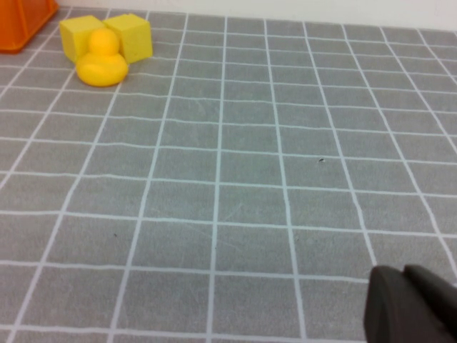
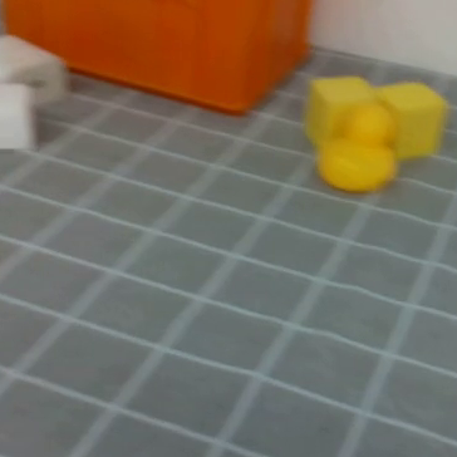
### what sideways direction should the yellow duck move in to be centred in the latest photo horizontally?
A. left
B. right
A. left

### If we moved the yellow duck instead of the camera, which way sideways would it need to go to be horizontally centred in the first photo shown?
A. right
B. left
A. right

